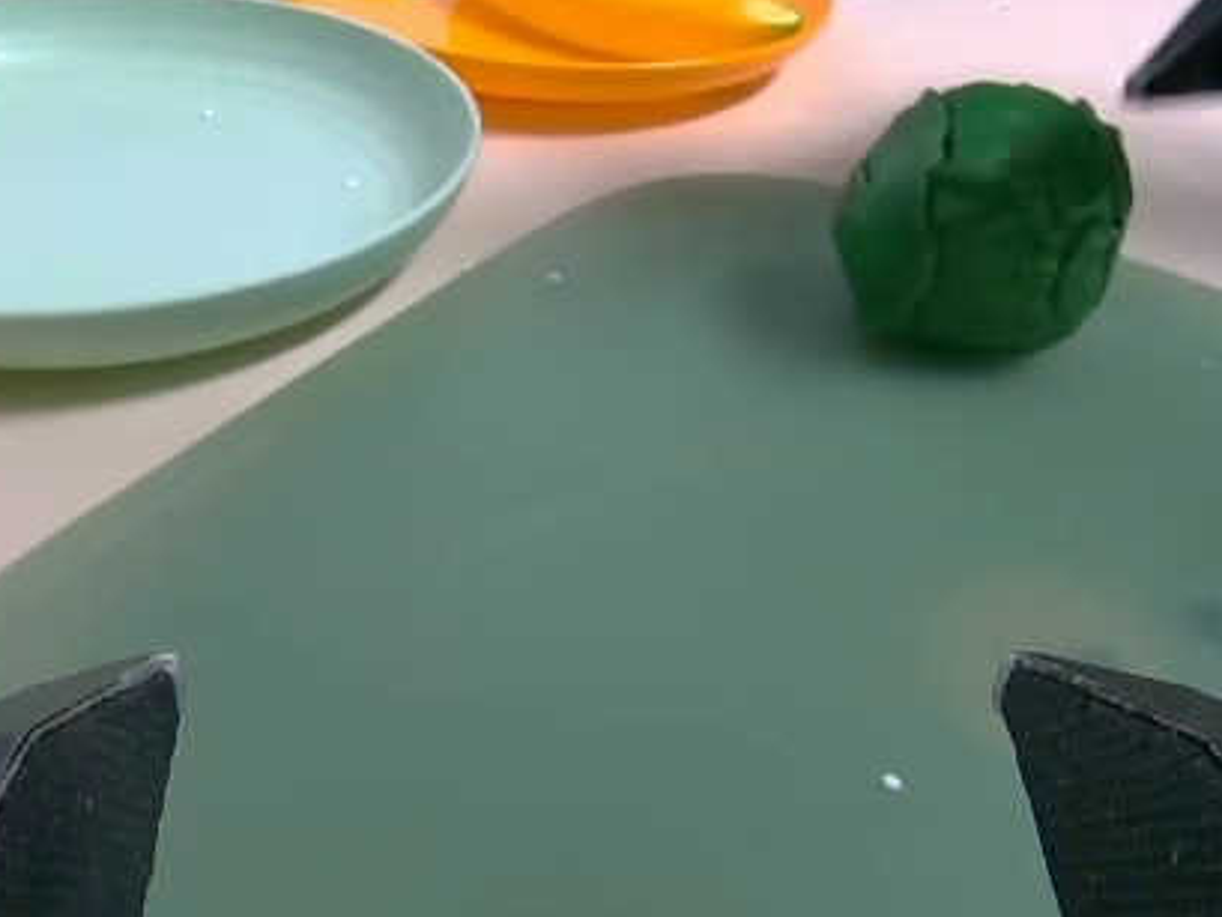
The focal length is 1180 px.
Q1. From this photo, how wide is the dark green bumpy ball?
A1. 56 millimeters

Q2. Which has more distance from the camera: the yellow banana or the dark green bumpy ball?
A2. the yellow banana

